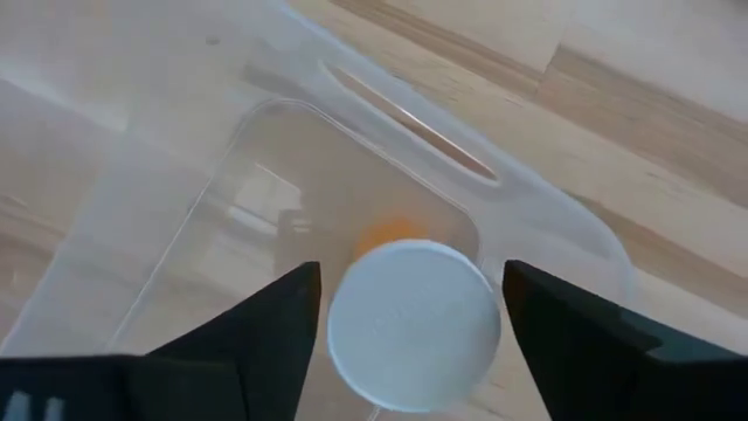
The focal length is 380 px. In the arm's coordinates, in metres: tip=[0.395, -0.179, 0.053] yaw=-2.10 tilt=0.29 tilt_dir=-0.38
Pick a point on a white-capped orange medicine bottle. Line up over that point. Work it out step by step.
White-capped orange medicine bottle: at (408, 322)
Spot straight below the gripper: (419, 273)
Gap right in the picture ≈ -0.003 m
Gap up in the picture ≈ -0.010 m
Picture right, in the arm's axes = (cos(yaw), sin(yaw)) = (cos(-2.10), sin(-2.10)) = (-0.505, -0.863)
Picture up, in the arm's axes = (-sin(yaw), cos(yaw)) = (0.863, -0.505)
Move = gap right × picture right + gap up × picture up = -0.003 × (-0.505, -0.863) + (-0.010) × (0.863, -0.505) = (-0.007, 0.008) m
Target = tip + move = (0.395, -0.179) + (-0.007, 0.008) = (0.388, -0.171) m
Length of the move = √((-0.007)² + 0.008²) = 0.011 m
Already lined up (within 0.02 m)? 0.011 < 0.02, so yes
